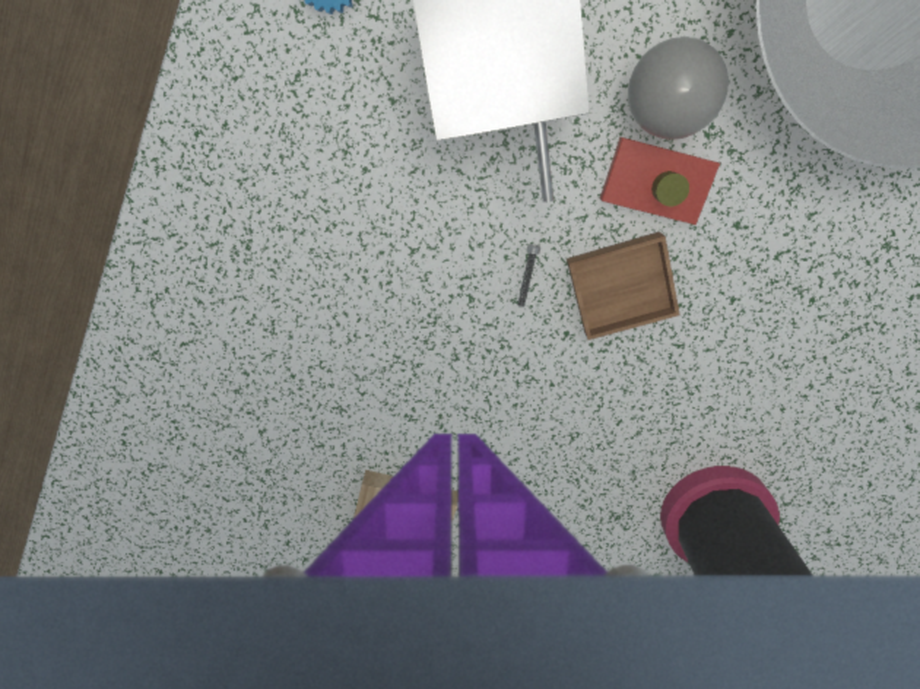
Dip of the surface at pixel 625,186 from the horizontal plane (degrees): 0 degrees
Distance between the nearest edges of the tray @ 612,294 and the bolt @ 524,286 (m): 0.02 m
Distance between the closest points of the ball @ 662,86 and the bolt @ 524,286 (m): 0.10 m
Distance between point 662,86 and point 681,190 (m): 0.07 m
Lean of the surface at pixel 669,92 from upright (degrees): 65 degrees
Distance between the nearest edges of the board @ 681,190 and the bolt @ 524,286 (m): 0.05 m
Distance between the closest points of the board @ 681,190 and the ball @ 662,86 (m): 0.01 m
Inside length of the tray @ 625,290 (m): 0.06 m
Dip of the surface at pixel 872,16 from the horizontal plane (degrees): 0 degrees
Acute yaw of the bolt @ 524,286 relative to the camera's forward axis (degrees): 8 degrees
